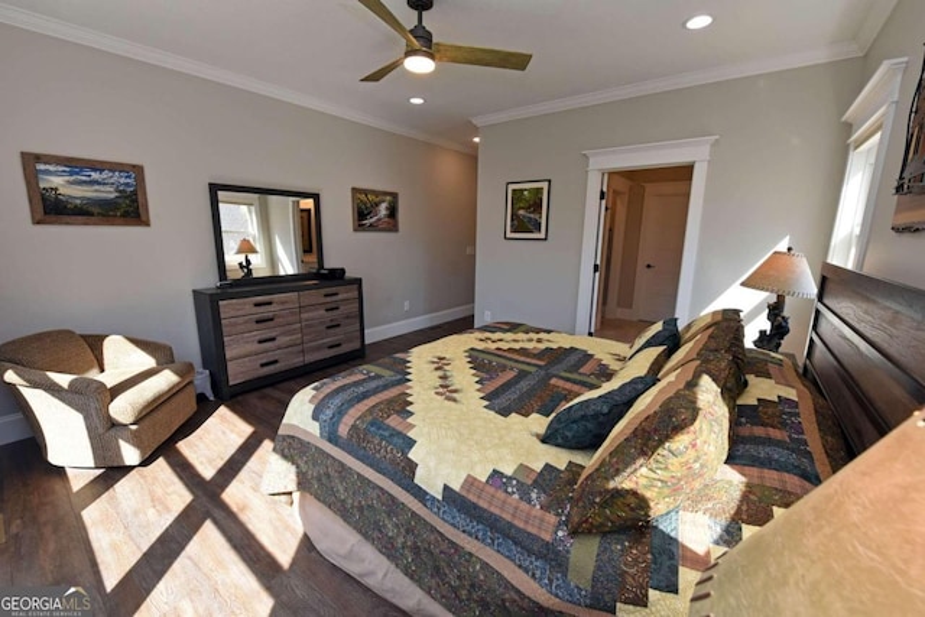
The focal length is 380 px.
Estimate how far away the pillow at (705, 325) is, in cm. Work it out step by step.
Edges: (680, 335), (741, 311)
Actual size ≈ 33.4 cm
Size in the image = √((741 − 680)² + (335 − 311)²) = 66 px
Distance = focal length × actual size ÷ size in the image = 380 × 33.4 ÷ 66 = 192.3 cm
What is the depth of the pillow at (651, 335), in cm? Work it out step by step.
Edges: (631, 345), (680, 345)
Actual size ≈ 25.3 cm
Size in the image = 680 − 631 = 49 px
Distance = focal length × actual size ÷ size in the image = 380 × 25.3 ÷ 49 = 196.2 cm
